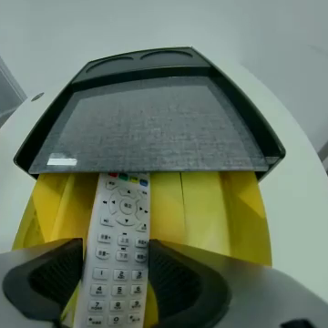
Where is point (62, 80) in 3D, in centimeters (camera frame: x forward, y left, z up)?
(38.5, 35.6, 33.5)

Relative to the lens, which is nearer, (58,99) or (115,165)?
(115,165)

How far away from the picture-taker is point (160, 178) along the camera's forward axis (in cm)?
15.5

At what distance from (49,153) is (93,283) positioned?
0.124 m

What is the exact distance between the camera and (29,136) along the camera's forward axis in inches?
3.74

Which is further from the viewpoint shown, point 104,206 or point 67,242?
point 104,206

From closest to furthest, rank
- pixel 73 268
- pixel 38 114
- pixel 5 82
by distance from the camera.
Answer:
1. pixel 73 268
2. pixel 38 114
3. pixel 5 82

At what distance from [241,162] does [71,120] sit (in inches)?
6.82

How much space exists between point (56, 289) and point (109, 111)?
0.164 m

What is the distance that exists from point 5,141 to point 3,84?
3.375 metres

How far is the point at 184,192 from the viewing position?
0.485ft

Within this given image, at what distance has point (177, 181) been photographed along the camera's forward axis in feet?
0.509

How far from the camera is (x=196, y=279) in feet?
0.177

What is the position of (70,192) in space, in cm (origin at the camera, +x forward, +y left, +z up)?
(12.6, 10.2, -3.2)

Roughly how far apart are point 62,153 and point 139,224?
3.75 inches

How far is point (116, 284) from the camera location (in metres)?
0.075

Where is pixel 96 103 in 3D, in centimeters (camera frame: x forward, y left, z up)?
(15.2, 8.1, 7.9)

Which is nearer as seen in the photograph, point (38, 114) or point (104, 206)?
point (104, 206)

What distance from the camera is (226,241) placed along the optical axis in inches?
4.79

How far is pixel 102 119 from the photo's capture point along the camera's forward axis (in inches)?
5.25

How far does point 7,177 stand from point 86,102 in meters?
0.213

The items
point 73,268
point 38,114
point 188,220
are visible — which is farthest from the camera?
point 38,114

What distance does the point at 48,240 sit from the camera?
3.70 inches
